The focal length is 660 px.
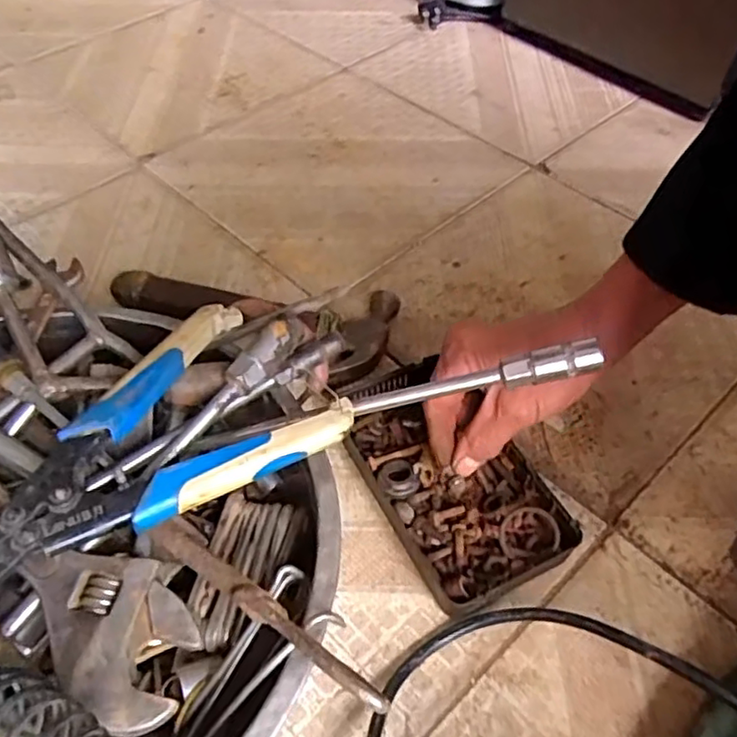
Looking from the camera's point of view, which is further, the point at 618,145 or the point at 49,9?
the point at 49,9

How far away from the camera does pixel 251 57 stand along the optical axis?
2.933 feet

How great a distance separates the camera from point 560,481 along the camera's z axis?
478 mm

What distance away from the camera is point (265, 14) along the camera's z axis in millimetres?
992

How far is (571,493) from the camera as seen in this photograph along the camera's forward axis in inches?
18.54

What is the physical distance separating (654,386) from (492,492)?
0.181 m

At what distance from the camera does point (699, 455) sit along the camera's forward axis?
49.1 centimetres

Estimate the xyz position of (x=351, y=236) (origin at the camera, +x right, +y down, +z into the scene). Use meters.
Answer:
(-0.016, -0.127, 0.651)

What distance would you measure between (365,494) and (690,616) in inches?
9.04

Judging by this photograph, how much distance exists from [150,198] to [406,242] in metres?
0.274

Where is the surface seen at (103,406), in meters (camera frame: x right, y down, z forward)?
(-0.128, 0.019, 0.316)

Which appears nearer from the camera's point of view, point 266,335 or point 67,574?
point 67,574

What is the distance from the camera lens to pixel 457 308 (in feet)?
1.927

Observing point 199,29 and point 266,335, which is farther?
point 199,29

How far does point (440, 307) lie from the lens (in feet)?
1.941

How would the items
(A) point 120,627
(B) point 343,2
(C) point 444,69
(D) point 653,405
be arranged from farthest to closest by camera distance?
(B) point 343,2
(C) point 444,69
(D) point 653,405
(A) point 120,627

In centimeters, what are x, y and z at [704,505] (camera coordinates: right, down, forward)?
(24.2, 9.9, 46.7)

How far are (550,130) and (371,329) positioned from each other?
0.405 meters

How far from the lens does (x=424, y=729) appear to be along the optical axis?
372mm

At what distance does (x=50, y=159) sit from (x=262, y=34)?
1.181 feet

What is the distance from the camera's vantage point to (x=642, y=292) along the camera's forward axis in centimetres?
37.4

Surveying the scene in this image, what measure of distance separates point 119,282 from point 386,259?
242mm

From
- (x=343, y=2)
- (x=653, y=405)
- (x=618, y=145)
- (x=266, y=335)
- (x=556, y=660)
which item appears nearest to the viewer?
(x=266, y=335)
